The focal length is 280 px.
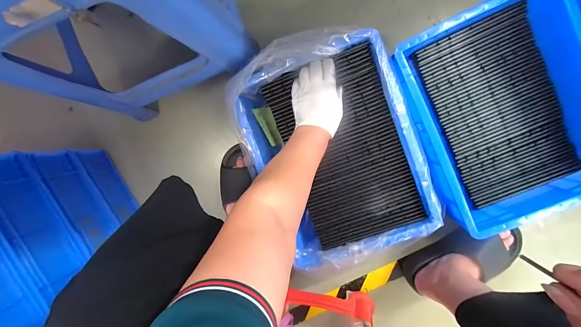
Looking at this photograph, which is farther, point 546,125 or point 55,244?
point 546,125

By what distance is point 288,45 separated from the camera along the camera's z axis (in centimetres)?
54.0

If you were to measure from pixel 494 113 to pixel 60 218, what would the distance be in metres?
0.897

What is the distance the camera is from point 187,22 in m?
0.411

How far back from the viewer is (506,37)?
1.871 feet

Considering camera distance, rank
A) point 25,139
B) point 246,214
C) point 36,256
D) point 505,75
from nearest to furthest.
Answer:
1. point 246,214
2. point 36,256
3. point 505,75
4. point 25,139

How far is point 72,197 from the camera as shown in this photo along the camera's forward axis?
0.571 meters

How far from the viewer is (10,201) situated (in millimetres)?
468

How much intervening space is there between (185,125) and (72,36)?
28.5 cm

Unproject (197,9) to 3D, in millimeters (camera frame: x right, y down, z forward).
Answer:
(-134, -222, 403)

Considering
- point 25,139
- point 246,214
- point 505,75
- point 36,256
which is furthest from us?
point 25,139

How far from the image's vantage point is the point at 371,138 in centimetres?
56.4

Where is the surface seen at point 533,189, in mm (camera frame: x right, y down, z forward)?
(517, 56, 593)

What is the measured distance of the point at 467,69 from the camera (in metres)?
0.584

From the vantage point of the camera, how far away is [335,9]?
60.8 cm

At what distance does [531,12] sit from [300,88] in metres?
0.491

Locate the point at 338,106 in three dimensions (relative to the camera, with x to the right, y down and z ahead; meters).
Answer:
(0.089, -0.105, 0.511)

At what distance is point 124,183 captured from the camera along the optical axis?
2.274 feet

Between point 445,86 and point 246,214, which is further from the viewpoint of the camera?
point 445,86

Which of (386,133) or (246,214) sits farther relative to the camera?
(386,133)

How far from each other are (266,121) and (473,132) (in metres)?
0.452

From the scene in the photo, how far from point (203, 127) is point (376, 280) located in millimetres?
574

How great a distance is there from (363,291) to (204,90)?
24.89 inches
